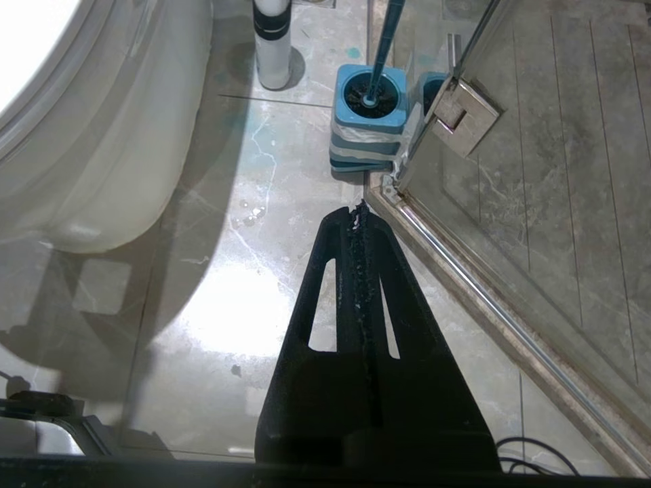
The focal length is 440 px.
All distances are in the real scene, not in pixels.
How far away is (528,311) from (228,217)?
1.547 feet

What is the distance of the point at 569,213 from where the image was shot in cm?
50.9

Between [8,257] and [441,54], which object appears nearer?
[441,54]

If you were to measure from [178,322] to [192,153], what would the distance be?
0.958ft

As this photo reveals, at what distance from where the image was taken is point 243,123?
782 millimetres

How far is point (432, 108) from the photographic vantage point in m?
0.513

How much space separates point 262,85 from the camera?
2.641 ft

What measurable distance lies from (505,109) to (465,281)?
261 mm

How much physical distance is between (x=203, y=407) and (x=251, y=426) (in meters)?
0.078

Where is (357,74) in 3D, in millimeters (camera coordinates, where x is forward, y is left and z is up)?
(612, -45, 234)

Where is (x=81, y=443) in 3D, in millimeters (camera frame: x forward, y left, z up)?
(384, 218, -179)

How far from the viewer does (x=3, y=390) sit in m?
0.603

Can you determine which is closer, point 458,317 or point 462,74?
point 462,74

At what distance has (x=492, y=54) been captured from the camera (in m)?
0.438

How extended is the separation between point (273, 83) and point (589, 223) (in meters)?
0.557

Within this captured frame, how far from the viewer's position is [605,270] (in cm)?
51.8

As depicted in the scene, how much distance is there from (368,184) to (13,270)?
57.9cm

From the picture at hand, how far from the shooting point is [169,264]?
686mm

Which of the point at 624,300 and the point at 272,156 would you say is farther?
the point at 272,156

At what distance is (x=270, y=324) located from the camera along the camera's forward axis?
664mm

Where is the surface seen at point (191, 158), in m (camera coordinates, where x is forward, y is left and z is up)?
(0.752, 0.229, 0.147)
